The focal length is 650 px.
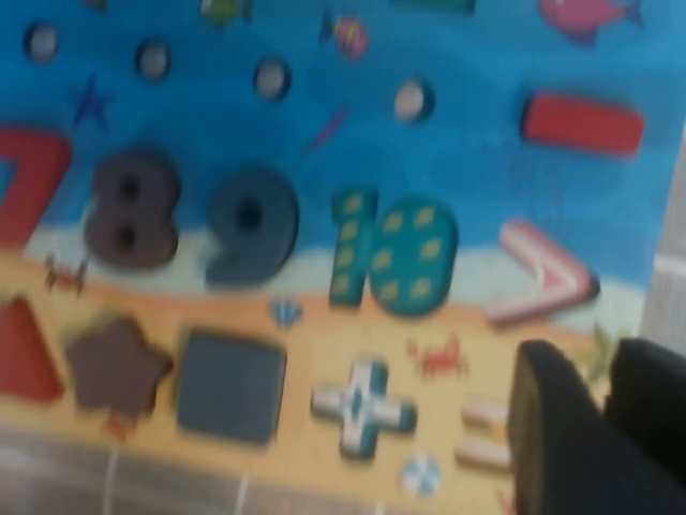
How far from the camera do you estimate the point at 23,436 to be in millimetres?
243

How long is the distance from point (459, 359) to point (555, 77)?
0.093 metres

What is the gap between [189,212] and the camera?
21.7 cm

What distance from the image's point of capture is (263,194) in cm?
20.8

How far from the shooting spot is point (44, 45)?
0.217 metres

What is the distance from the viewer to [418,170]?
8.08 inches

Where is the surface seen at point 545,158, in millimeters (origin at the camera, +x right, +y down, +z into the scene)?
(65, -33, 201)

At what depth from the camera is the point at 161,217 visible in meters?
0.213

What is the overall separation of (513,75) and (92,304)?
0.158 m

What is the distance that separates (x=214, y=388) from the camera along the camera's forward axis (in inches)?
8.68

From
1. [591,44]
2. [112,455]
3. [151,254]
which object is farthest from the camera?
[112,455]

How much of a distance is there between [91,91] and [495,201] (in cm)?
13.6

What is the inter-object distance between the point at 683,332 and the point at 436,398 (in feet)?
0.265

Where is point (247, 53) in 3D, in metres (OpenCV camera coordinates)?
(-0.028, -0.067, 0.207)

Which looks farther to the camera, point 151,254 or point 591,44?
point 151,254

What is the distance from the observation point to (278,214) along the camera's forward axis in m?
0.208

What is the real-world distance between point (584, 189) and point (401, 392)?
0.088 m

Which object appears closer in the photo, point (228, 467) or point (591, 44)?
point (591, 44)

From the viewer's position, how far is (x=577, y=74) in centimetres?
19.5

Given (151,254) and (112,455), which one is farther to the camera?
(112,455)

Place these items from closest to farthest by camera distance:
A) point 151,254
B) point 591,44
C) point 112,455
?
point 591,44 → point 151,254 → point 112,455

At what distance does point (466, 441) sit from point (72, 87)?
17.7 cm

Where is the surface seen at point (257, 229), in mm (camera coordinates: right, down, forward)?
(-25, -12, 211)
